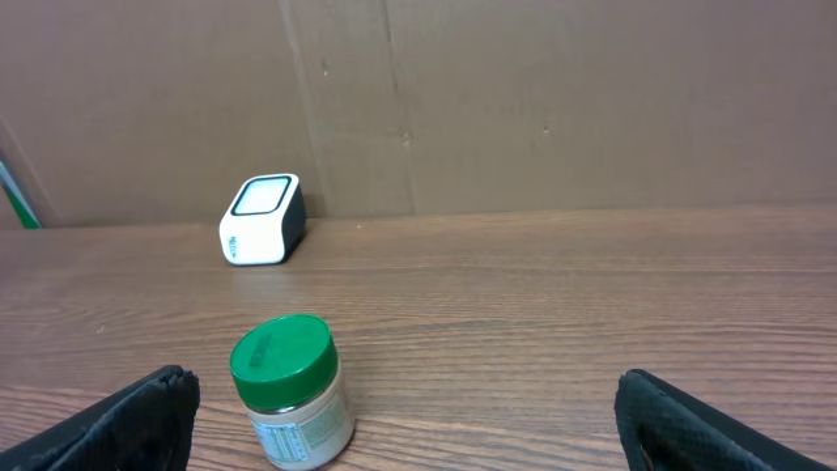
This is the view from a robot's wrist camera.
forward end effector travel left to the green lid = 13.5 cm
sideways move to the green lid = Left 8.3 cm
